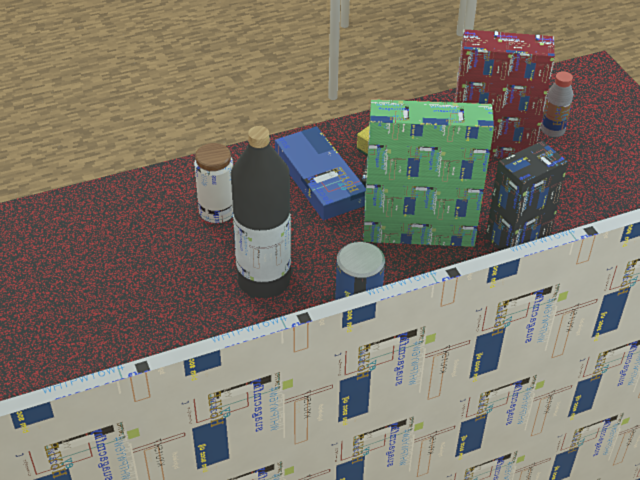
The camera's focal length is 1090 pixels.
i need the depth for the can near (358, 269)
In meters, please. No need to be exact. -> I'd say 1.7 metres.
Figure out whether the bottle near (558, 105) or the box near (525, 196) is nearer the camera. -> The box is nearer the lens.
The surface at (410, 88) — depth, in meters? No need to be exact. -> Close to 3.4 metres.
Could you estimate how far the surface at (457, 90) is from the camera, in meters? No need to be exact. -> Somewhere near 1.9 metres.
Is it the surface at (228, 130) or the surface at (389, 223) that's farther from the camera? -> The surface at (228, 130) is further.
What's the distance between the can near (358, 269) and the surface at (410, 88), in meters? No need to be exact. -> About 1.8 metres.
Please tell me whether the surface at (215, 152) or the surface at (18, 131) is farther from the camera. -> The surface at (18, 131) is farther.
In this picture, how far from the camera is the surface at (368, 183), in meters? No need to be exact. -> About 1.8 metres.
